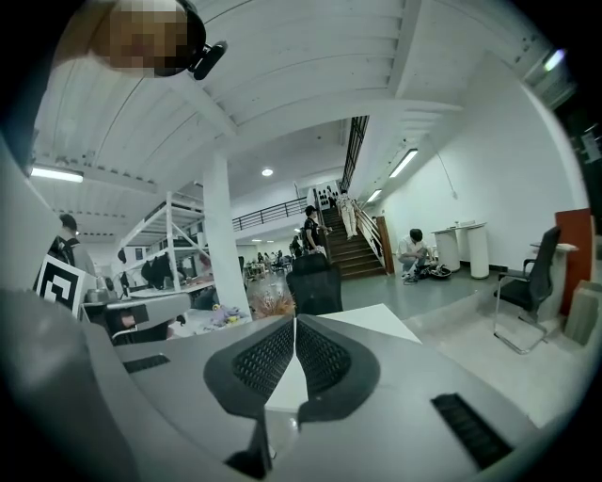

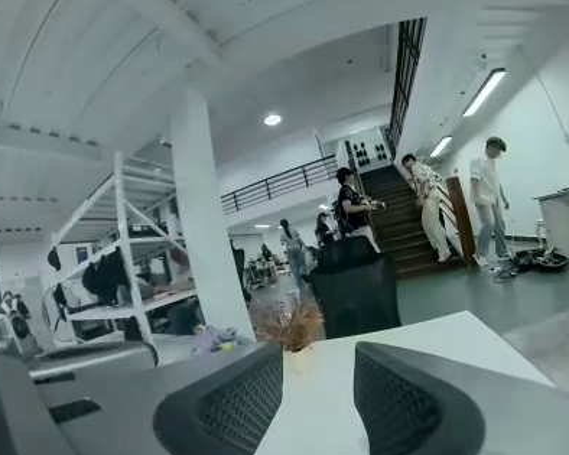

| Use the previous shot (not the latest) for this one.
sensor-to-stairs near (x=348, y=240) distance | 4.07 metres |
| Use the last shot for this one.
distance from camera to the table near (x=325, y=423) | 0.38 metres |
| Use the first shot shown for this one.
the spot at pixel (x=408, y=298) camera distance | 1.56 metres |
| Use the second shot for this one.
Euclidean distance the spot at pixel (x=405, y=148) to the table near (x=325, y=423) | 5.20 metres |
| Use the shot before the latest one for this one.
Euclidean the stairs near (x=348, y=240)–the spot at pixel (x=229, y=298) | 3.53 metres |
